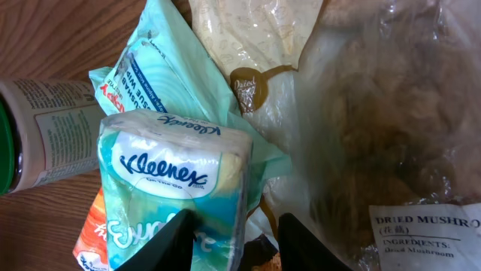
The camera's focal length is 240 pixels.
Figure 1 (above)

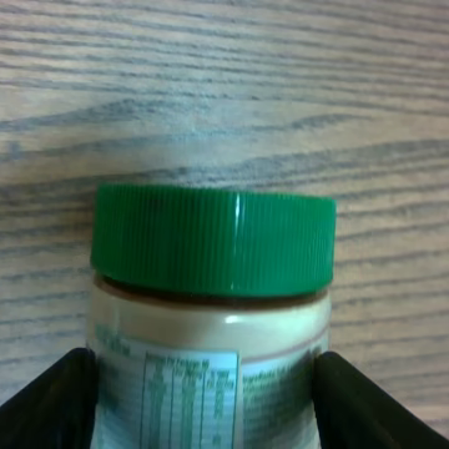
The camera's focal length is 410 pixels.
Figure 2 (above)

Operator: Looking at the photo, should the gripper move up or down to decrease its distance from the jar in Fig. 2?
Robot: up
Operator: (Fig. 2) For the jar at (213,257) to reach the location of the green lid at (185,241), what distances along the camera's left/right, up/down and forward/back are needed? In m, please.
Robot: 0.005 metres to the left, 0.003 metres up, 0.000 metres forward
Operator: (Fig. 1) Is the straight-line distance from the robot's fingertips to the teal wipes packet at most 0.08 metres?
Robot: yes
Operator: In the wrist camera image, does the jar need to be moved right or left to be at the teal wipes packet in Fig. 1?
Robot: right
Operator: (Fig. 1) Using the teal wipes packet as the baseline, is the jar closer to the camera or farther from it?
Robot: farther
